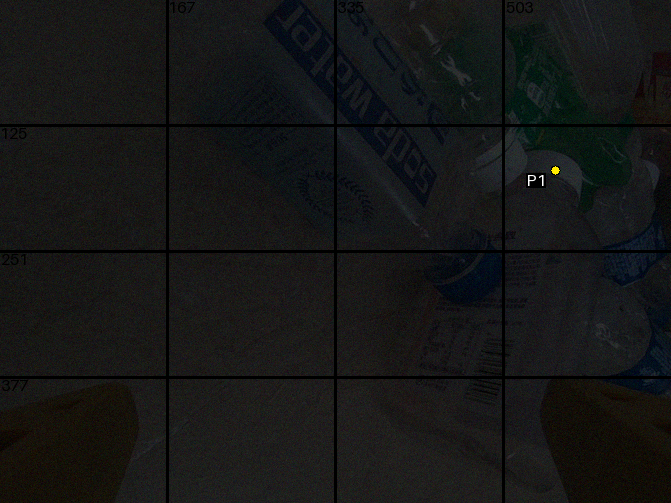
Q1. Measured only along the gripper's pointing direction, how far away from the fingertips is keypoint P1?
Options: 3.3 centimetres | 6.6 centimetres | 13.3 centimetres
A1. 13.3 centimetres

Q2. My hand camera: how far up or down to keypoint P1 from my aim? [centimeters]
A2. Up 1.8 centimetres.

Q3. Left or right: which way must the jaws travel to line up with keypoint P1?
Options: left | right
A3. right

